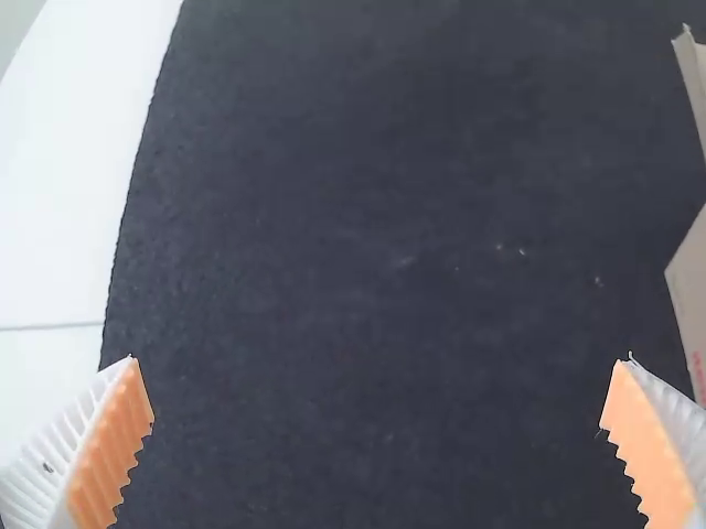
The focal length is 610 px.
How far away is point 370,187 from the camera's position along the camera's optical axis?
17.94 inches

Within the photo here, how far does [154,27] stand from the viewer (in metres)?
0.595

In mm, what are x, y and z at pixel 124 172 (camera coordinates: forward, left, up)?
(482, 224, 90)

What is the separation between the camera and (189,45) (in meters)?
0.565

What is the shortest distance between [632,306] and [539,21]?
33.3 cm

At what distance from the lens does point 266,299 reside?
1.347 feet

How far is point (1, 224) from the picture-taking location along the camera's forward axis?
1.522 ft

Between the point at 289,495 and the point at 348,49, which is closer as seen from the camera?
the point at 289,495

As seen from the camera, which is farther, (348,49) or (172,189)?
(348,49)

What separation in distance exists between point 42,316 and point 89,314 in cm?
4.9

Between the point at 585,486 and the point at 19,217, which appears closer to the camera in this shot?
the point at 585,486

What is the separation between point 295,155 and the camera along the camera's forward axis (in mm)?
476

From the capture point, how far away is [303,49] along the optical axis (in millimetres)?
548

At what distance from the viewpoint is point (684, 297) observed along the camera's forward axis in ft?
1.240

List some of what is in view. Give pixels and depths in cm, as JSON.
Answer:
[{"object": "box", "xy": [691, 281], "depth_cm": 36.7}]

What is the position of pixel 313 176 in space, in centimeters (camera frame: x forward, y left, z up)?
(46.3, 5.1, 7.6)

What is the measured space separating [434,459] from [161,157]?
1.090ft

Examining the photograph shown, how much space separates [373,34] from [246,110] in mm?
151
